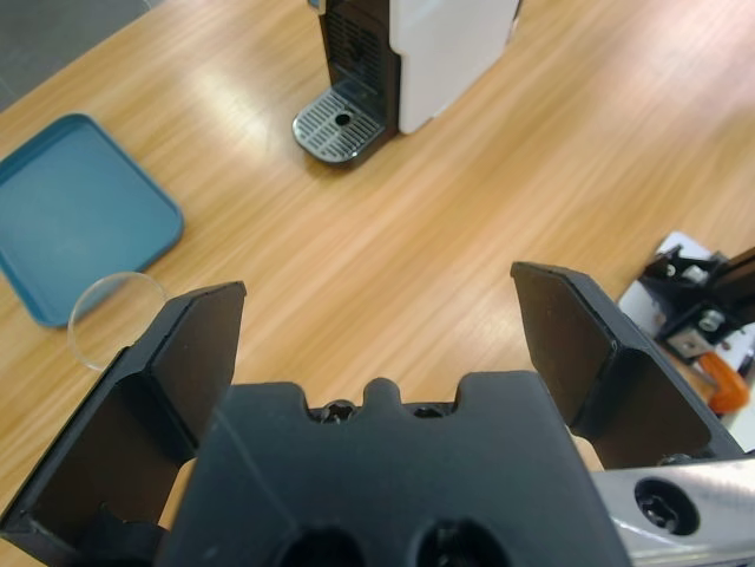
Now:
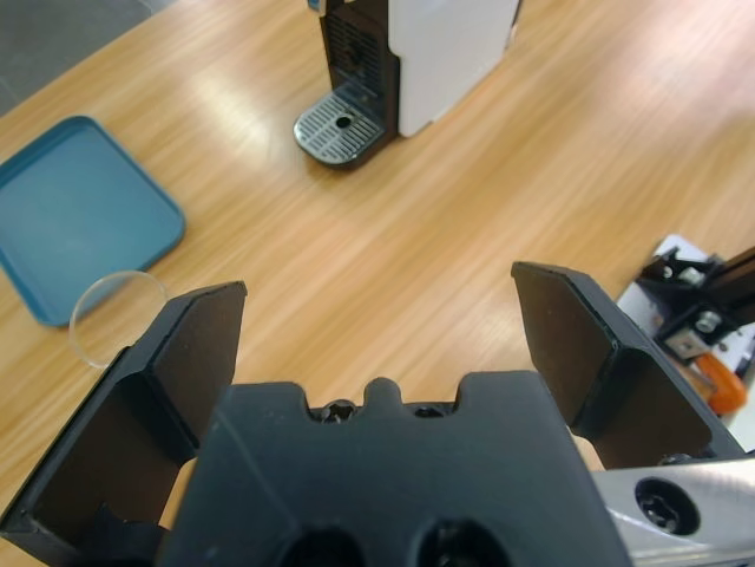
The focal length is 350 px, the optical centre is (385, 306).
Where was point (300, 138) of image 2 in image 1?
[299, 136]
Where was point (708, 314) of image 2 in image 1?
[711, 313]
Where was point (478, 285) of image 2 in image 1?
[479, 284]
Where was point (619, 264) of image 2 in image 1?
[621, 262]
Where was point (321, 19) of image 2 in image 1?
[320, 17]
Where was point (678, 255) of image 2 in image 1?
[682, 253]
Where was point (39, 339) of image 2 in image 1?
[38, 340]
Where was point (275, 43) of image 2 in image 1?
[273, 38]
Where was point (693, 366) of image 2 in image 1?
[695, 365]
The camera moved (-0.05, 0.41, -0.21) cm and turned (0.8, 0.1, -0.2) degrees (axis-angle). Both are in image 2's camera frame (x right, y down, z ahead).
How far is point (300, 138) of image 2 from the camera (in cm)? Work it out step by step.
Same point in image 1: (299, 136)
Lens distortion: small
Corrected for the turn = (299, 136) rotated by (-0.8, -0.1, 0.2) degrees = (300, 142)
Shift in y = 142 - 138 = 4 px, too small to triangulate
Estimated depth ≈ 36.6 cm
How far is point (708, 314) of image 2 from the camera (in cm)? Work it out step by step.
Same point in image 1: (711, 313)
Lens distortion: small
Corrected for the turn = (711, 313) rotated by (-0.8, -0.1, 0.2) degrees = (710, 319)
Shift in y = 319 - 314 = 5 px, too small to triangulate
Estimated depth ≈ 28.0 cm
